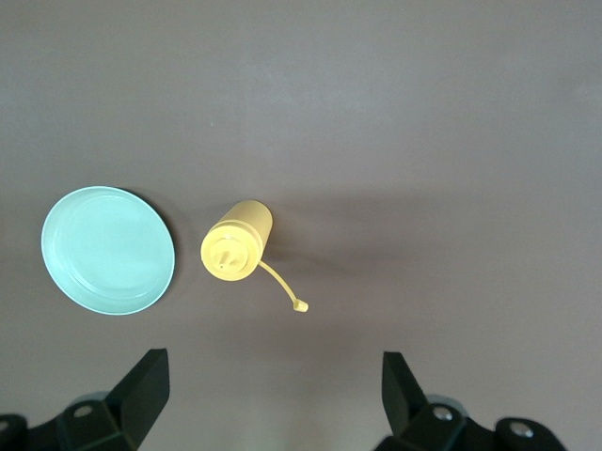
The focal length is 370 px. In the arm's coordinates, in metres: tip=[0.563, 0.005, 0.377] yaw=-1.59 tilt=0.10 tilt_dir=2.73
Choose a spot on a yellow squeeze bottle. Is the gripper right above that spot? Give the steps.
Yellow squeeze bottle: at (235, 245)
Going straight down, the gripper lands at: (303, 214)
Offset right in the image ≈ -0.064 m
Offset up in the image ≈ -0.002 m
Image right, in the arm's axes = (cos(yaw), sin(yaw)) = (cos(-1.59), sin(-1.59)) = (-0.019, -1.000)
Image up, in the arm's axes = (-sin(yaw), cos(yaw)) = (1.000, -0.019)
Move = offset right × image right + offset up × image up = -0.064 × (-0.019, -1.000) + (-0.002) × (1.000, -0.019) = (-0.001, 0.064) m
Target = tip + move = (0.563, 0.005) + (-0.001, 0.064) = (0.562, 0.069) m
Distance to move = √((-0.001)² + 0.064²) = 0.064 m
Lined up (within 0.02 m)? 0.064 ≥ 0.02, so no
